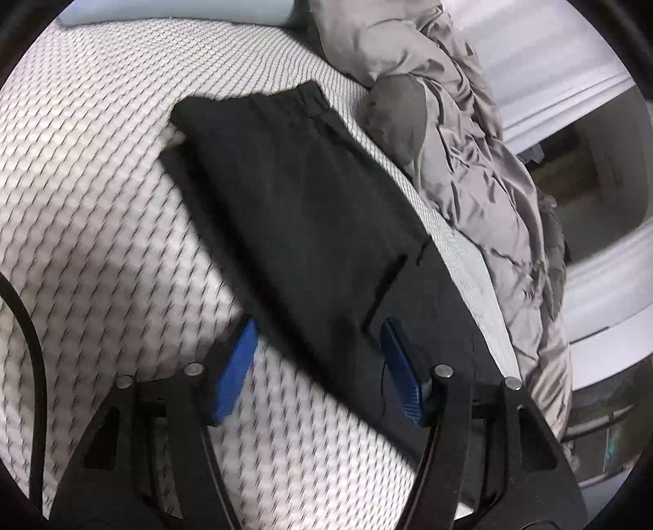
**Give a pixel on the black pants, and its distance along the optical axis in inches. If something is missing from the image, reply "none".**
(327, 228), 6.6 in

**Estimate how far from the lens the spot at pixel (132, 254) is. Measure in inches.**
3.7

**Which is further into the scene, the spot at pixel (407, 386) or the spot at pixel (509, 264)?**
spot at pixel (509, 264)

